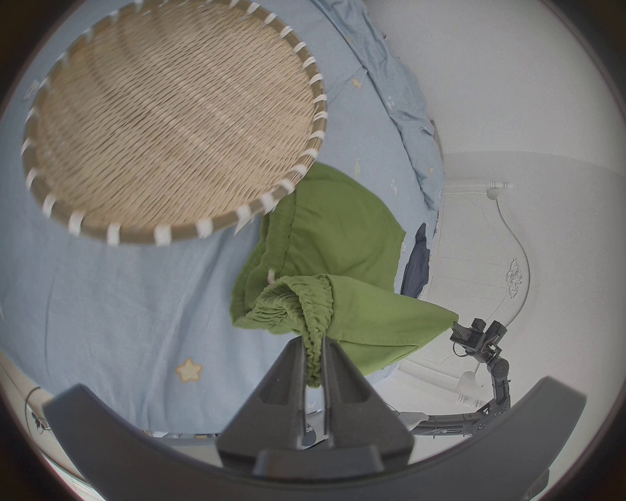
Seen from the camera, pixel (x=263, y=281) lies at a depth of 7.2 inches.
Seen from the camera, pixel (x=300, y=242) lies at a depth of 8.5 inches.
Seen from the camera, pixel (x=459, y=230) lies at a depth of 35.9 inches.
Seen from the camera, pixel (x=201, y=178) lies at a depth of 5.5 inches.
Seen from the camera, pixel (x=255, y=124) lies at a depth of 6.6 inches.
